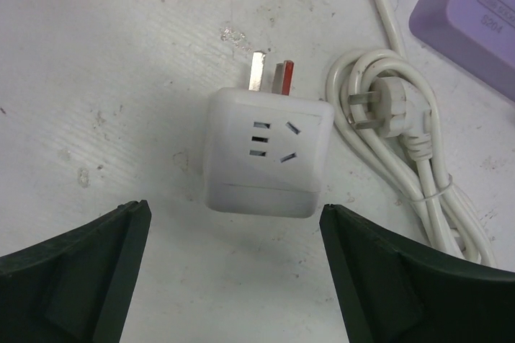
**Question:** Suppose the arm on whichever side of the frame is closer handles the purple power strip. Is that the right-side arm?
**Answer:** Yes

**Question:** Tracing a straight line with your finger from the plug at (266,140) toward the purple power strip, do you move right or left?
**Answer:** Right

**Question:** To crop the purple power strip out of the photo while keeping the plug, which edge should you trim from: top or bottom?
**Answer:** Top

